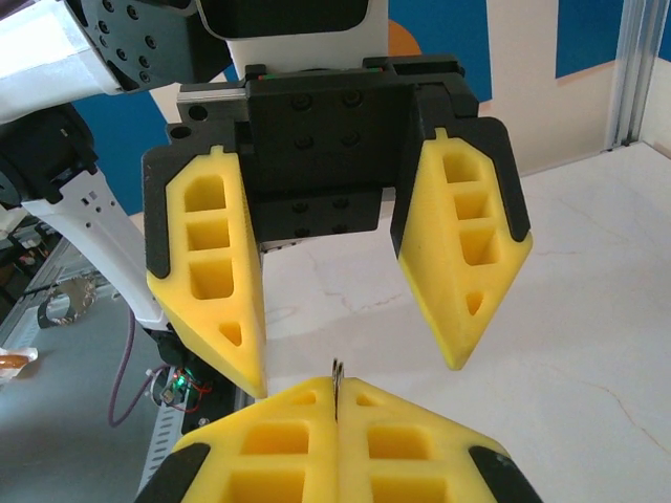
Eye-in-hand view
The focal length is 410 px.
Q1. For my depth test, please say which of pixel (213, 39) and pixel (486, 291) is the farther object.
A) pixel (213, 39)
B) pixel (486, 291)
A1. A

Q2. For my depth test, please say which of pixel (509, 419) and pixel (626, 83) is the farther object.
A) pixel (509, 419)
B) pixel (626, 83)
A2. B

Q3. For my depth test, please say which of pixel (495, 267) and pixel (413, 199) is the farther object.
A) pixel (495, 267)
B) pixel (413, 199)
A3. B

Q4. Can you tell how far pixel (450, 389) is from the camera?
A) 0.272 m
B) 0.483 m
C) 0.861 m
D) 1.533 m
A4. B

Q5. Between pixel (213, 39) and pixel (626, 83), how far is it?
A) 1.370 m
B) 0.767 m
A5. B

